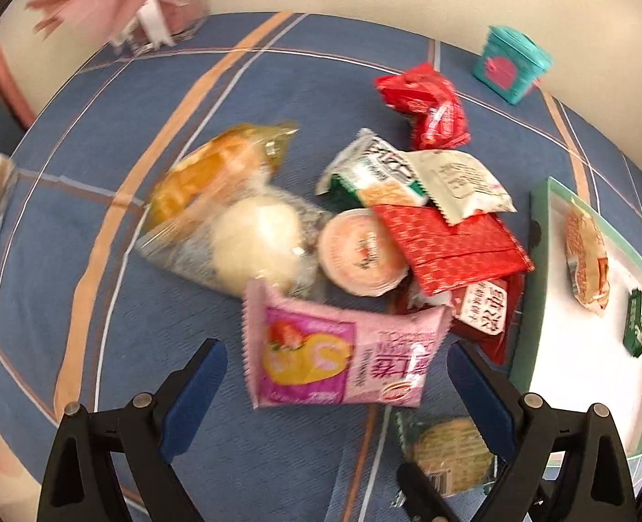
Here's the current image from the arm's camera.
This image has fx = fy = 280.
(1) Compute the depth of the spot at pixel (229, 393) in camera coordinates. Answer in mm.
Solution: 148mm
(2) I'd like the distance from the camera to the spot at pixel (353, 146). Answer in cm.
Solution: 18.1cm
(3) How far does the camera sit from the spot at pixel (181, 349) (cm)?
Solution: 15.4cm
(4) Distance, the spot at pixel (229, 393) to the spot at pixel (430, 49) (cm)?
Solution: 43.6cm
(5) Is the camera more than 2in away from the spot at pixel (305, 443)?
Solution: Yes
